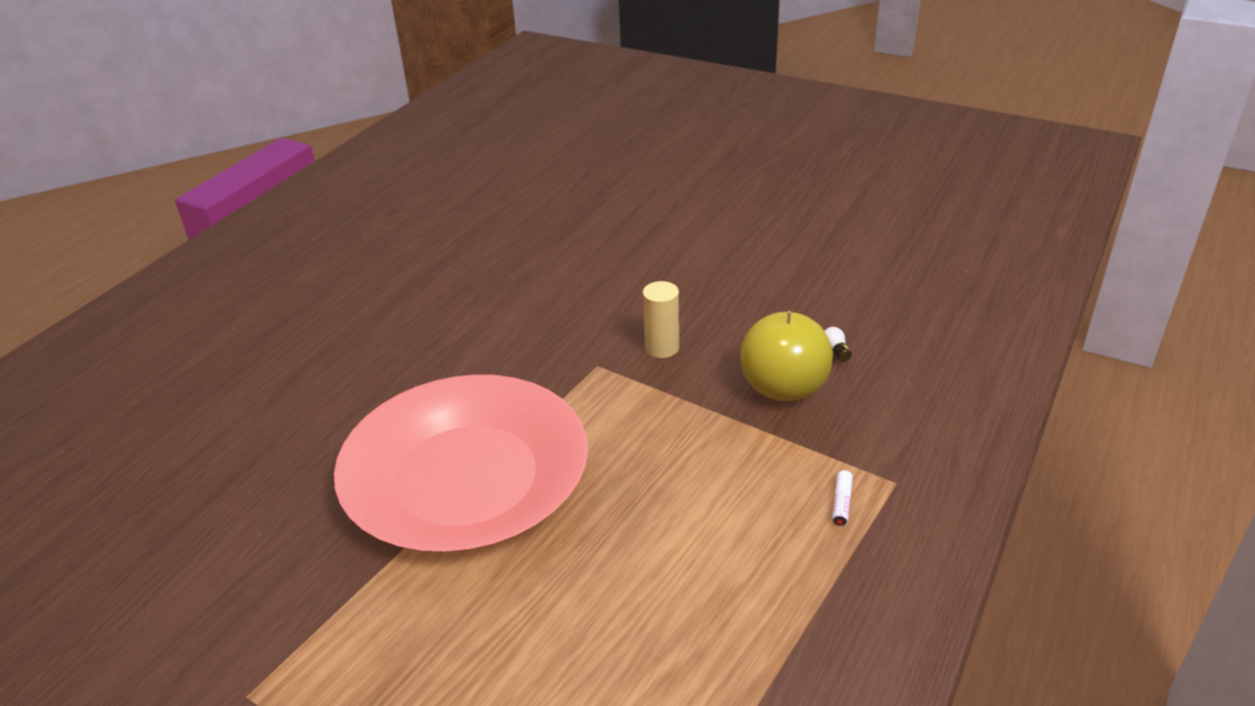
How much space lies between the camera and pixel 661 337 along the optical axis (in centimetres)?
84.0

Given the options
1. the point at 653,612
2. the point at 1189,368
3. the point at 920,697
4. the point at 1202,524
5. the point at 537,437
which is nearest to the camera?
the point at 920,697

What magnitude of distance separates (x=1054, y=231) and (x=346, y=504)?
2.289 feet

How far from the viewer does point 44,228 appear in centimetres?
281.6

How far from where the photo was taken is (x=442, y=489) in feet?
2.414

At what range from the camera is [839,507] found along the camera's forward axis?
2.293ft

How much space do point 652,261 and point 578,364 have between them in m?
0.165

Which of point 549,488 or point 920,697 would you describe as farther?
point 549,488

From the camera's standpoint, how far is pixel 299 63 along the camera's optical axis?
311.1 centimetres

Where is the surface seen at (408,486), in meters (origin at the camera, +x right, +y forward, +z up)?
(-0.158, 0.739, -0.096)

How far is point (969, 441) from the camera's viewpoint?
761 mm

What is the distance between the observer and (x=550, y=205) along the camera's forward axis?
1059 millimetres

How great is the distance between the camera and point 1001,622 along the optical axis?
5.516 feet

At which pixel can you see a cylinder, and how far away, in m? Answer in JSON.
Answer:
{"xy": [661, 319], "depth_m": 0.829}

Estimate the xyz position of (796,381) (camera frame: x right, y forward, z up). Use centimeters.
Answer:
(12.6, 76.6, -2.1)

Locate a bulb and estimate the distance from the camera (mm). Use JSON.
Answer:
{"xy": [838, 343], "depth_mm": 835}

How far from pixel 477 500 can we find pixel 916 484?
0.311 meters

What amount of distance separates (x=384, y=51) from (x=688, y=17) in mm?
967

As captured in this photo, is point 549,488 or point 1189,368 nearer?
point 549,488
